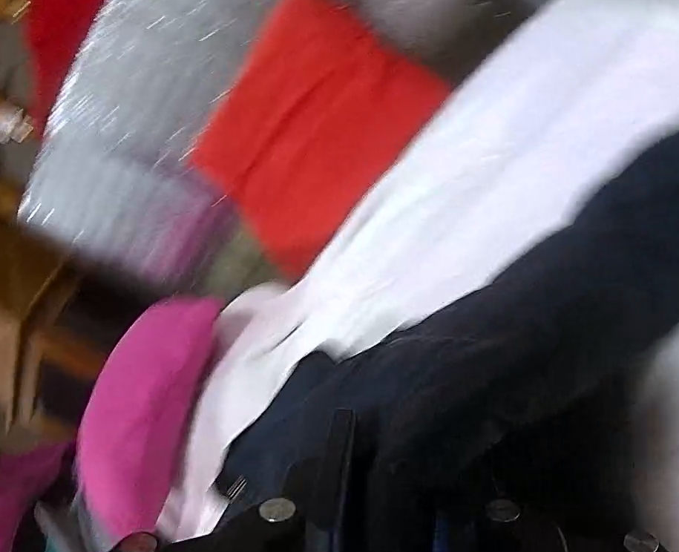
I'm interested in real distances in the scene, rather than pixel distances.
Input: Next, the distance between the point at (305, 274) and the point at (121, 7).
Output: about 24.3 inches
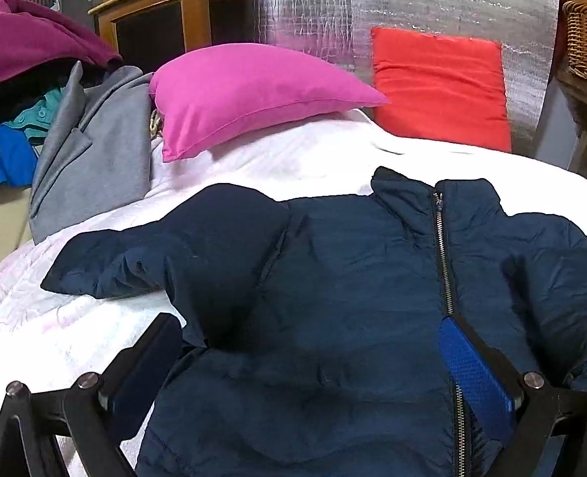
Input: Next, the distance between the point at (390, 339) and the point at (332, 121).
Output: about 17.4 inches
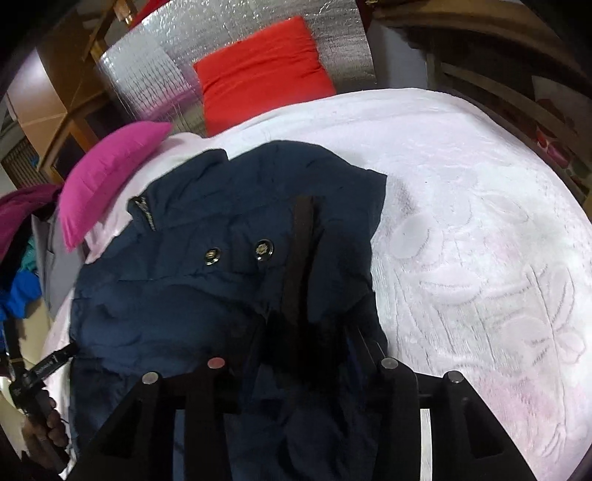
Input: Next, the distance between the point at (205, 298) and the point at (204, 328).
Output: about 0.8 inches
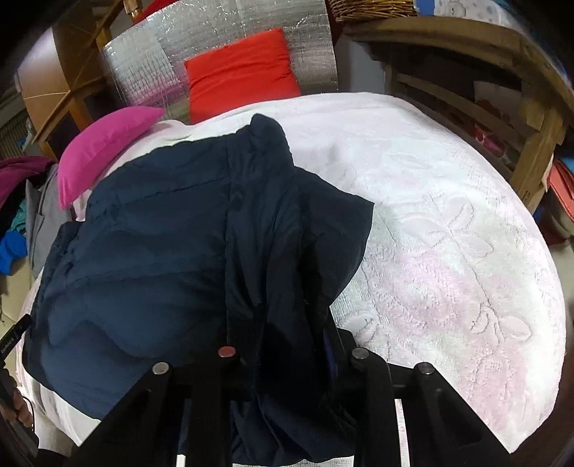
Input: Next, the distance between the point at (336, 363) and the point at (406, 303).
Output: about 4.2 inches
